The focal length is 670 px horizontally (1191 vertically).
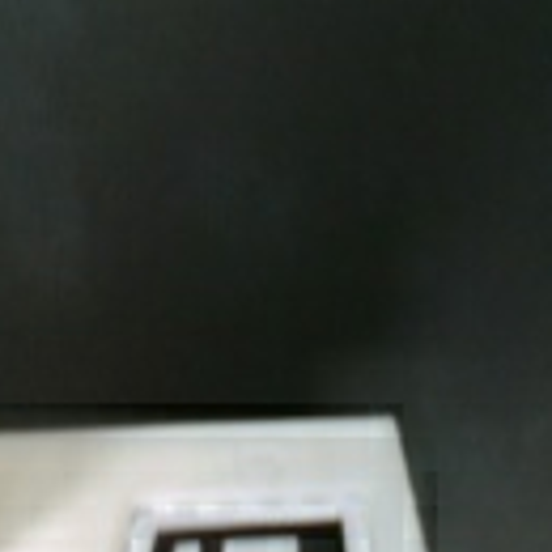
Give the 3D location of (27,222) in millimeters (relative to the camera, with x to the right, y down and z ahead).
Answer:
(-38, -5, 106)

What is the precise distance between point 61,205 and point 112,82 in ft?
0.044

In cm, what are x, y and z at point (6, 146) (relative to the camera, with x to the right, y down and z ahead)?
(-4.1, -1.1, 10.4)

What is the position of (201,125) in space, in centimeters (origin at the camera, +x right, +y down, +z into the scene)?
(-1.1, -1.3, 10.4)

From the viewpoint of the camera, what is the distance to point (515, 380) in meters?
0.109

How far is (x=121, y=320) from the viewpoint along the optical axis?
0.108 meters

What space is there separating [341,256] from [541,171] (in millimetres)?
32

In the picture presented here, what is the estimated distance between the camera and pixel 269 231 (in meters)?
0.106

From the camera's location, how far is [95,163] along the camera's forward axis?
105mm

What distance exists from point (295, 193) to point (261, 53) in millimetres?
13

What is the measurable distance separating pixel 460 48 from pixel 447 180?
1.1 cm

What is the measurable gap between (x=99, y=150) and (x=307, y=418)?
1.59 inches

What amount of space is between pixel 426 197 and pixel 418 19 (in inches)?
0.61

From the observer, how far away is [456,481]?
112mm

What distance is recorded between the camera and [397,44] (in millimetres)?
102

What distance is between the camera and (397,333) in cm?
10.8

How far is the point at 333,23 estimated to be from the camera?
0.102 metres

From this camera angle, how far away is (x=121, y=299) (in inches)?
4.23
